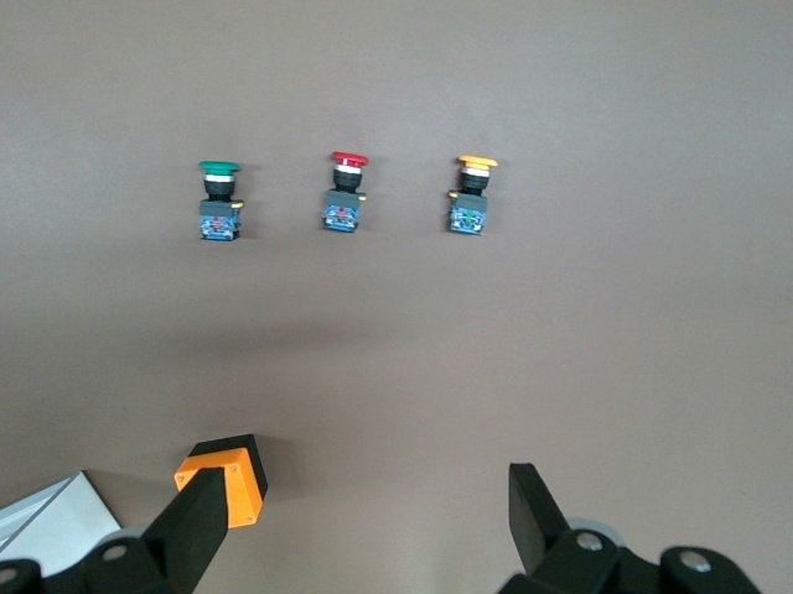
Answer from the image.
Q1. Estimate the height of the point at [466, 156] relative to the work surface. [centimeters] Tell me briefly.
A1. The point at [466, 156] is 2.3 centimetres above the work surface.

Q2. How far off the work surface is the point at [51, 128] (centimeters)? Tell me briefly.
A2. Measured up from the work surface, the point at [51, 128] is at 0.0 centimetres.

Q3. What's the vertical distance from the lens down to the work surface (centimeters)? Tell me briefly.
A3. The lens's height over the work surface is 51.9 centimetres.

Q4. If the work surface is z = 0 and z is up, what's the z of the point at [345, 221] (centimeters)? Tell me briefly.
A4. Measured up from the work surface, the point at [345, 221] is at 2.6 centimetres.

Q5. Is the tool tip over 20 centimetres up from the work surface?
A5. Yes.

